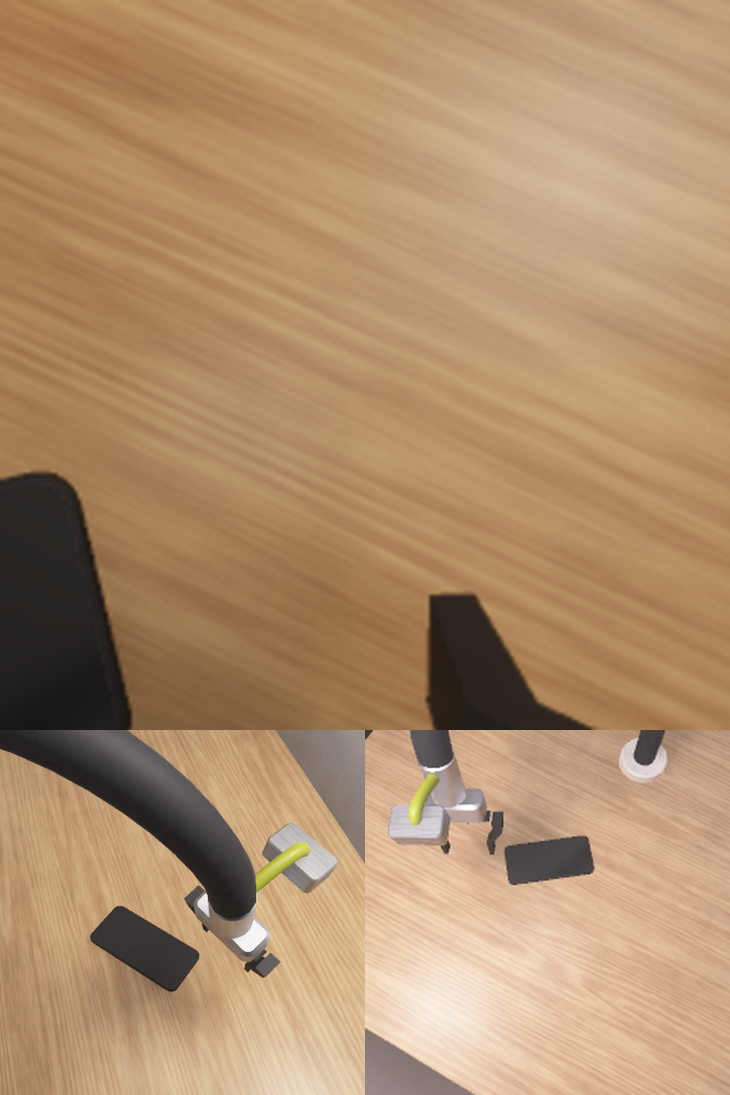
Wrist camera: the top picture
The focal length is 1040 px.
The z-distance from the camera to point (x=688, y=400) is ten inches.
The distance between the camera and point (x=208, y=62) comes out to ten inches.
From the lens, point (x=410, y=697) is about ten inches away.
Point (x=542, y=535) is at a depth of ten inches.
